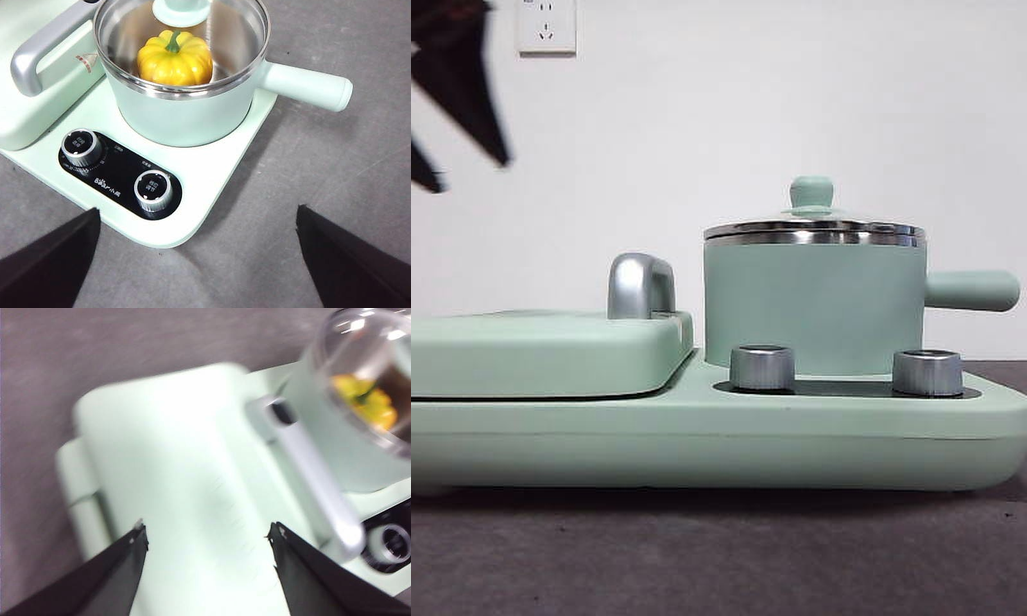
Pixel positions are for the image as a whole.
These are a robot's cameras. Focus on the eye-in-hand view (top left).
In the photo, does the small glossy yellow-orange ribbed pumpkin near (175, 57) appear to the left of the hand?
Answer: yep
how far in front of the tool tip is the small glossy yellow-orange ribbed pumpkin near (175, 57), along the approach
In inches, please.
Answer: 9
